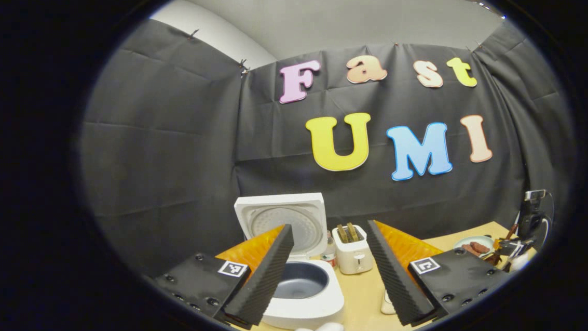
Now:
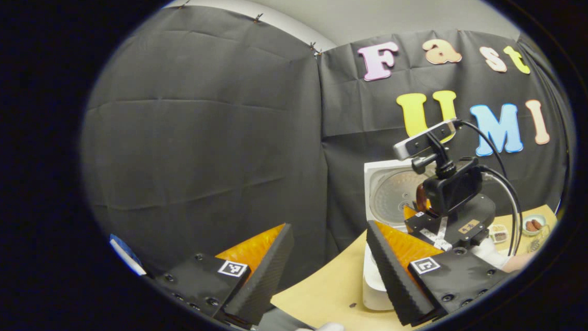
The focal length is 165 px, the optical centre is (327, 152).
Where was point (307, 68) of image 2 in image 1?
[229, 89]
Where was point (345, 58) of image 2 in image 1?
[267, 78]
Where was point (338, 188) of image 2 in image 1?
hidden
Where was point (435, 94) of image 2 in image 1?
[347, 117]
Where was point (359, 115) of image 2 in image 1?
[269, 140]
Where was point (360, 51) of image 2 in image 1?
[282, 70]
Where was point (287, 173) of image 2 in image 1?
[198, 197]
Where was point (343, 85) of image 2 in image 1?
[259, 107]
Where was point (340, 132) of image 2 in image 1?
[250, 157]
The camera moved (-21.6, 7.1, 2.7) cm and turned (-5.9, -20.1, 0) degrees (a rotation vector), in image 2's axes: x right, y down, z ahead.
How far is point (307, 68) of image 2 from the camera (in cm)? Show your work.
In image 1: (229, 89)
Lens distortion: too large to triangulate
Depth by eye ≈ 112.3 cm
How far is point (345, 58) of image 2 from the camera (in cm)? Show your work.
In image 1: (267, 78)
Lens distortion: too large to triangulate
Depth by eye ≈ 113.0 cm
